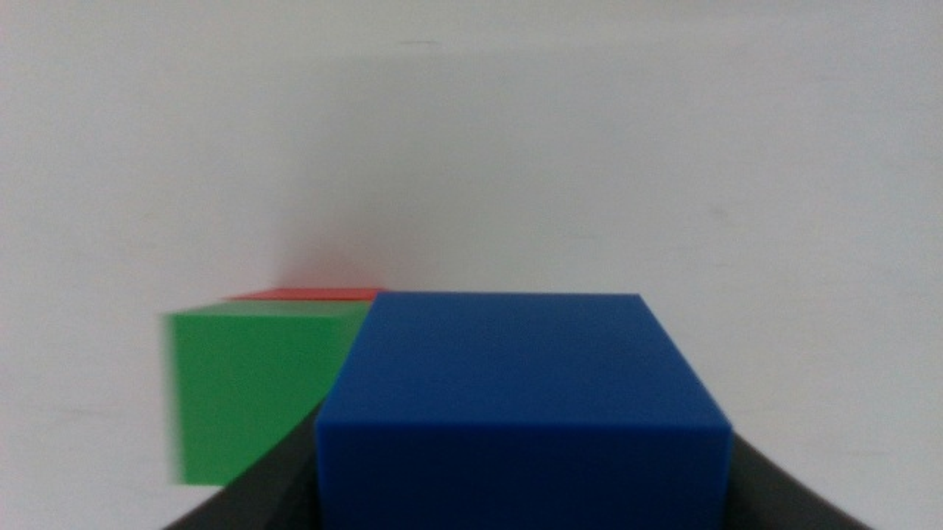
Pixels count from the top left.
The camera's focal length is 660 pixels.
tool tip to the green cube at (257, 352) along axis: 6.2 centimeters
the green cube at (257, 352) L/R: left
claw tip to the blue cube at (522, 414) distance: 2.8 centimeters
